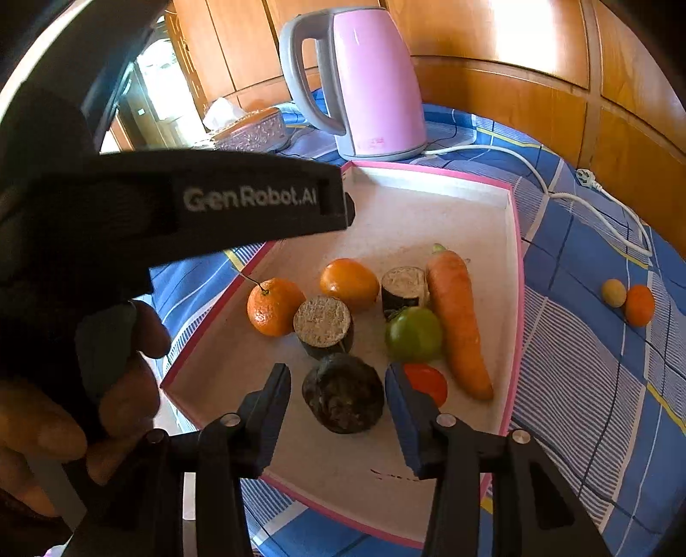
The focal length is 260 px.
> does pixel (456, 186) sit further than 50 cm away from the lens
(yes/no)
no
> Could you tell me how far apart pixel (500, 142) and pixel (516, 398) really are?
about 40.9 cm
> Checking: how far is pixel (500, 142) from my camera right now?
about 31.8 cm
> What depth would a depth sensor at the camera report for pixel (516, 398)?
about 12.2 cm
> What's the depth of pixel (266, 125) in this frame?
about 41.9 cm
